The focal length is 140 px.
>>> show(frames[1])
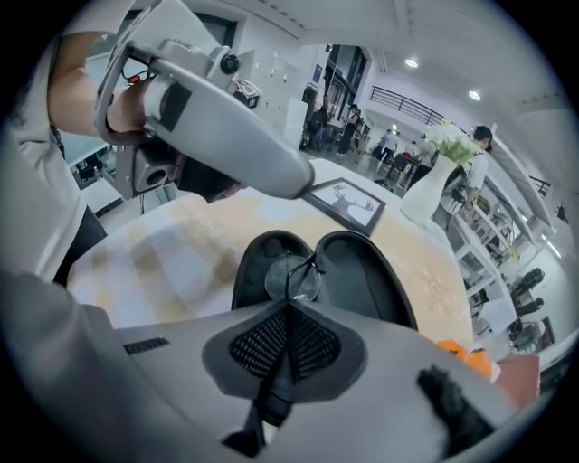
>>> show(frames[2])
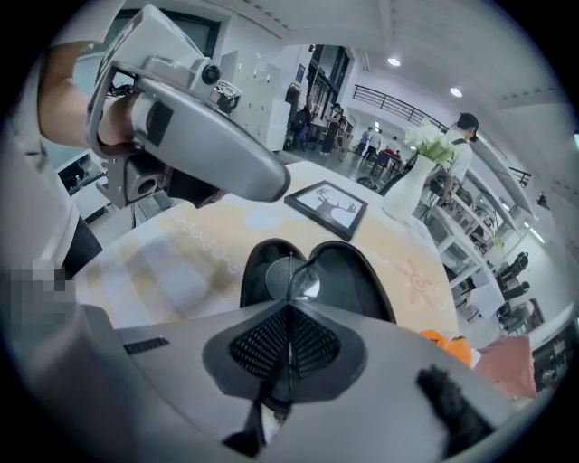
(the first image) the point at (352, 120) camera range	2.352m
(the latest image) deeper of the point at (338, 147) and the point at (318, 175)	The point at (338, 147)
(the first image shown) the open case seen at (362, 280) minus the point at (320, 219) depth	-0.087m
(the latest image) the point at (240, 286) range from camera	0.135m
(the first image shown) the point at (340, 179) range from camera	0.352m
